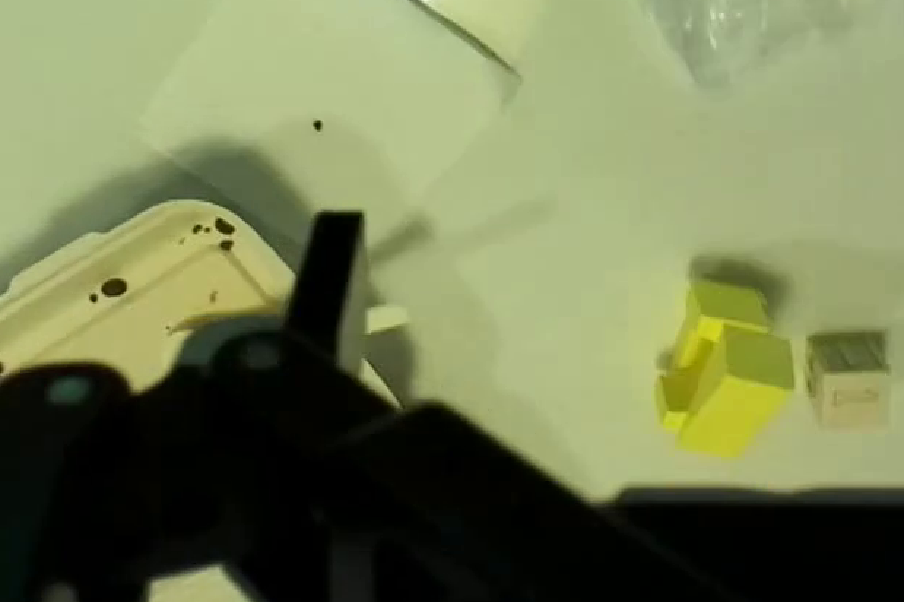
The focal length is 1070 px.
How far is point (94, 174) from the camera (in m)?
0.480
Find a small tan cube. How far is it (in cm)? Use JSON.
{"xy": [852, 382], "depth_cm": 47.0}
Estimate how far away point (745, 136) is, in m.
0.458
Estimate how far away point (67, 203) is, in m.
0.487
